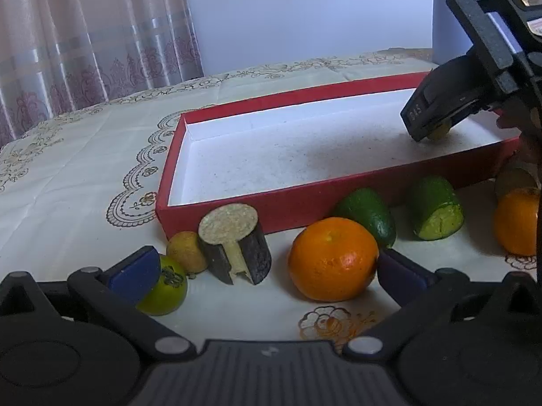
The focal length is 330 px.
[request] If the bigger orange at pixel (333, 254) drifted to the right in the image and the dark cut cylinder at pixel (233, 242) didn't move, would the two get closer horizontally?
[reply] no
[request] If this photo were mirrored horizontally, which would appear on the left, the green lime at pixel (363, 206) or the dark cut cylinder at pixel (233, 242)?
[reply] the green lime
